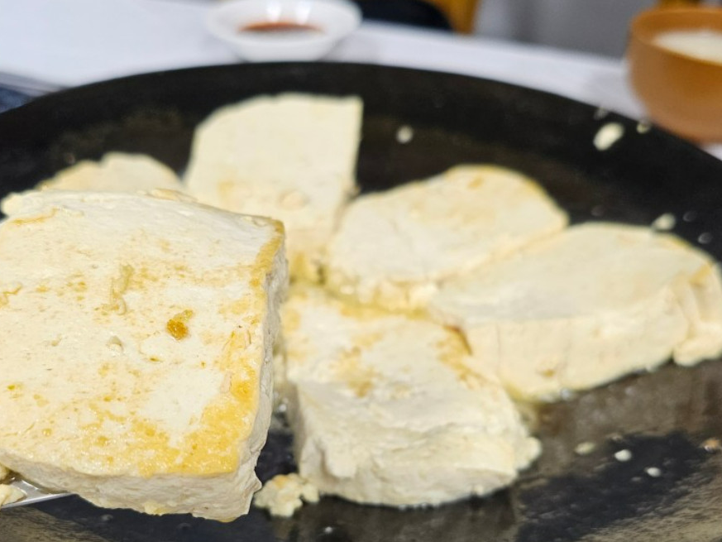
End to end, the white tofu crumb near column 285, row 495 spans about 2 cm.
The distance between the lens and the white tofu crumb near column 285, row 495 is 39 cm.
